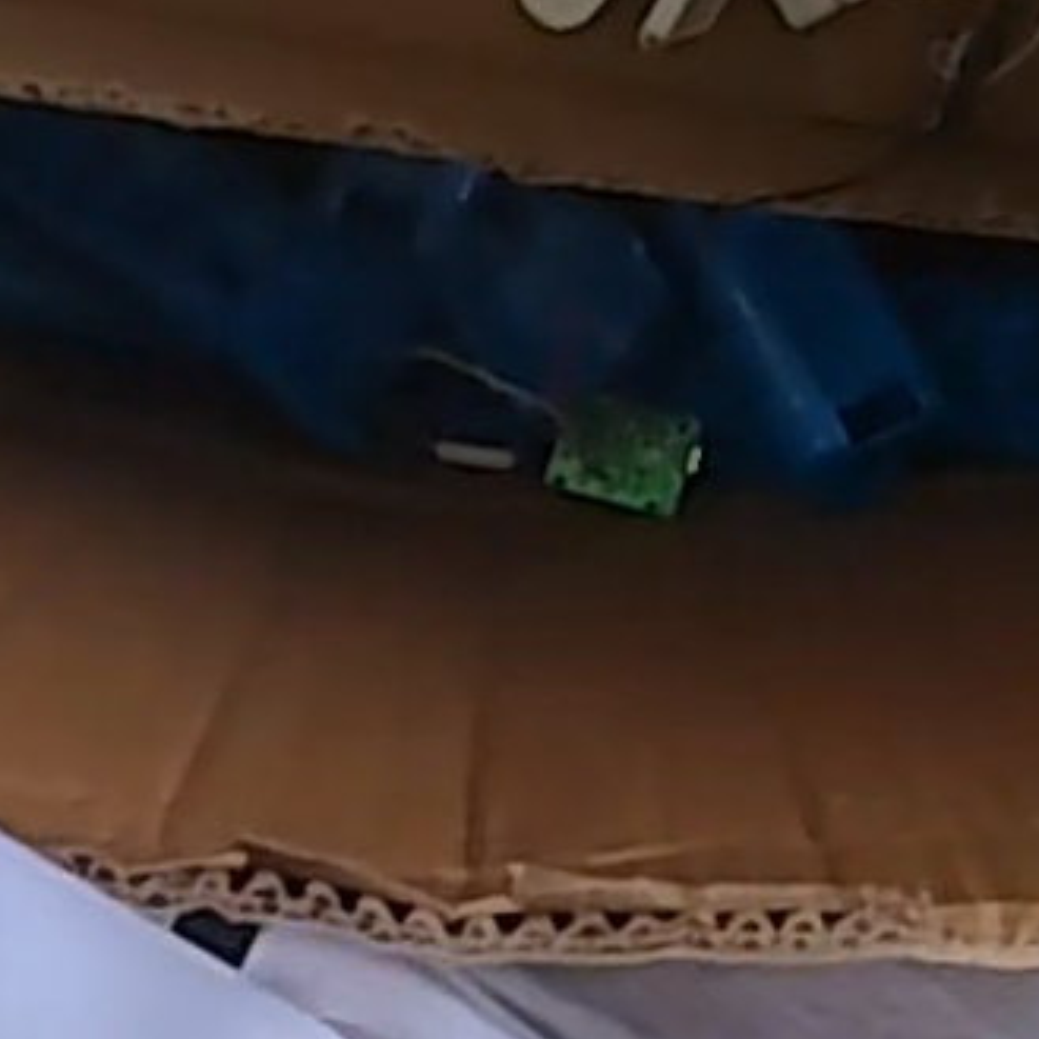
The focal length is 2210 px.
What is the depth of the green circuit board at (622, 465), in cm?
55.7
